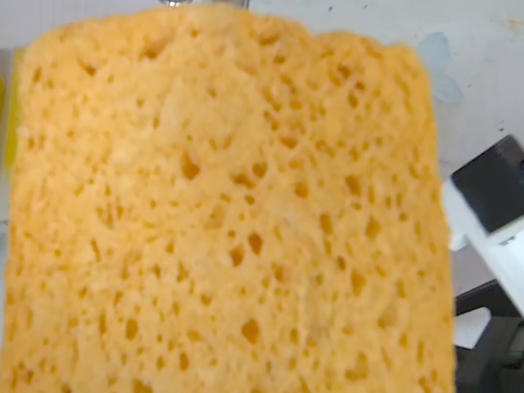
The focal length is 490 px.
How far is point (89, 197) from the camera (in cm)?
7.1
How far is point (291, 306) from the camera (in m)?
0.069
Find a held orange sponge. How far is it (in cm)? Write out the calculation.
Location: (230, 267)
Opposite edges: (2, 347), (451, 347)
Apparent span = 451 - 2 = 449 px
Actual span ≈ 6.5 cm
Depth = focal length × actual span / apparent span = 490 × 6.5 / 449 = 7.1 cm
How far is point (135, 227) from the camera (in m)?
0.070
